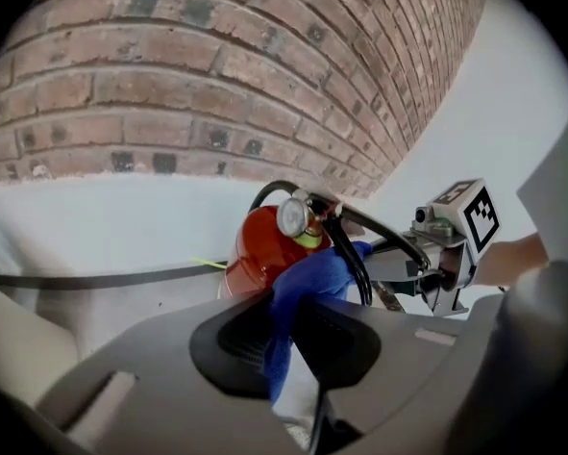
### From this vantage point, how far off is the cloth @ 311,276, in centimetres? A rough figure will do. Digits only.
10

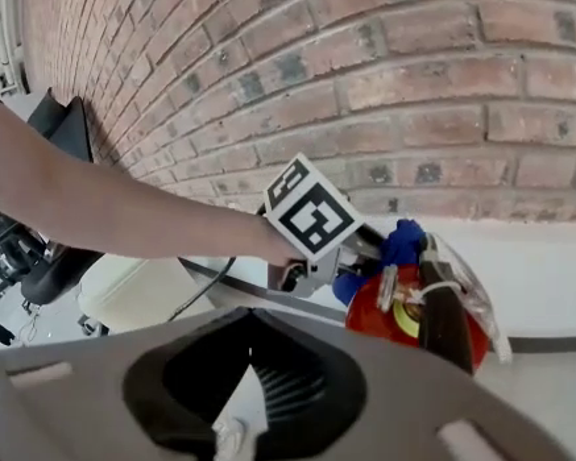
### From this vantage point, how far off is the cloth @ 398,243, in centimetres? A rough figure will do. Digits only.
24

